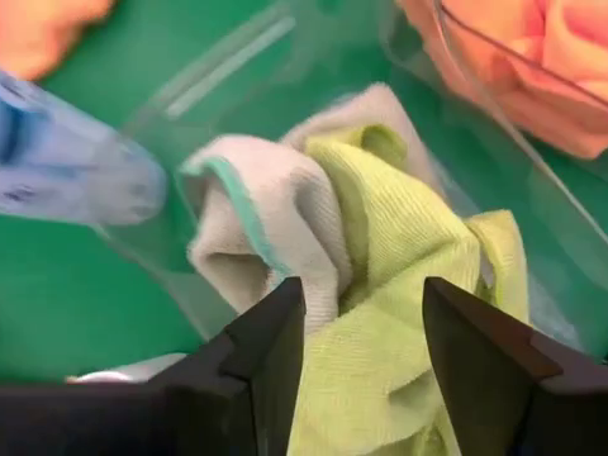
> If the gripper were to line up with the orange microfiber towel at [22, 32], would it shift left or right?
left
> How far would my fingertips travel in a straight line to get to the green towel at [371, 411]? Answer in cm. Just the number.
6.2
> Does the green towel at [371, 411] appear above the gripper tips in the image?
no
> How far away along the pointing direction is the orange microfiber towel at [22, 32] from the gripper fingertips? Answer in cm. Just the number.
19.6
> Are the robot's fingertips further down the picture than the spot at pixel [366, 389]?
no
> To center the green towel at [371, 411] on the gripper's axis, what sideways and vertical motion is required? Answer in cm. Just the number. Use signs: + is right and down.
[0.5, 5.9]
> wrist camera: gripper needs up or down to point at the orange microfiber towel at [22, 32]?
up
